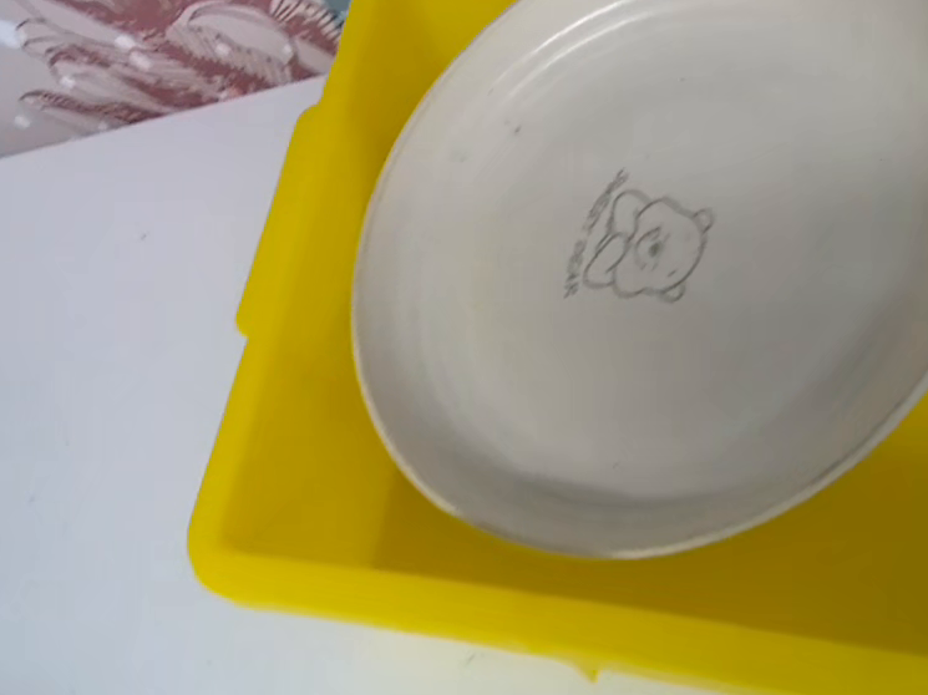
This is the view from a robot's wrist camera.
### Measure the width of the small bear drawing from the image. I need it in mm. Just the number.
31

